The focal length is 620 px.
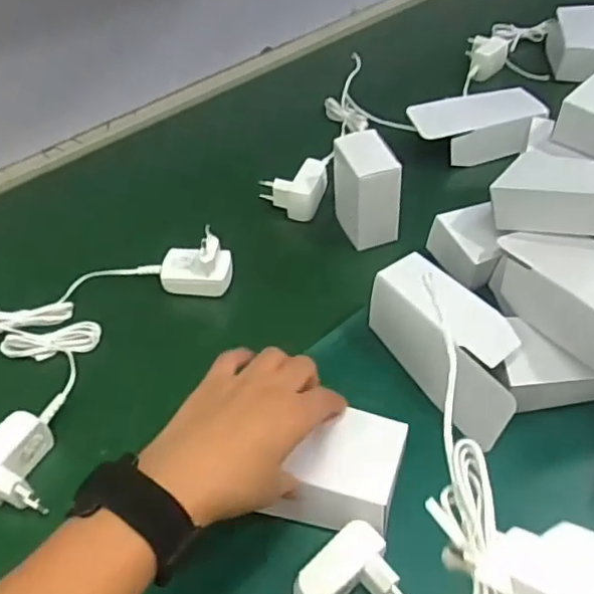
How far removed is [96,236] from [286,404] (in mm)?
541

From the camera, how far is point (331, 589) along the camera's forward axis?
0.357 metres

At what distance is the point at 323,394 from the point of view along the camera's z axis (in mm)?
383

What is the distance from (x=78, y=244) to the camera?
0.805 m

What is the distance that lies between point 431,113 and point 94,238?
450 mm

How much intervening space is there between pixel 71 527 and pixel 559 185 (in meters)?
0.405

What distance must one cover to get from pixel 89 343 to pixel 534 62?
0.714 meters

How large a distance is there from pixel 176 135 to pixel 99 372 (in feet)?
1.327

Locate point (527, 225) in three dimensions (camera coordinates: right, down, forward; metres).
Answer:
(0.188, -0.058, 0.503)

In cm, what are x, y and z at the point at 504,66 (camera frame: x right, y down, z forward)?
(28.3, -31.5, 84.0)

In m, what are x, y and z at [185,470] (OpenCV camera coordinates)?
(-0.053, 0.082, 0.295)

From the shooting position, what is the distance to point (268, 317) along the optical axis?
2.704 ft

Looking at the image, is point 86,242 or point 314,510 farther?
point 86,242

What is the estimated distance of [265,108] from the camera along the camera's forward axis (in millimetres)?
828

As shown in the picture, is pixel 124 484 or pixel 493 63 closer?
pixel 124 484

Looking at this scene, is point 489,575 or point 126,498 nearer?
point 489,575

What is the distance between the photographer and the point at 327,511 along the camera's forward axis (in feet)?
1.272

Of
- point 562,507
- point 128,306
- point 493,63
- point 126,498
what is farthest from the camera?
point 493,63

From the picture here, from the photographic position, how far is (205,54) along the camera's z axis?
2.872 ft

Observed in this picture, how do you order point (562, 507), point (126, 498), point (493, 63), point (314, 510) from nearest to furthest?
point (126, 498) < point (314, 510) < point (562, 507) < point (493, 63)

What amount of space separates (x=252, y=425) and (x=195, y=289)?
24.4cm

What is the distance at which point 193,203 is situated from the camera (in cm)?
84.4

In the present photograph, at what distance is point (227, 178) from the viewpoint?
844 mm
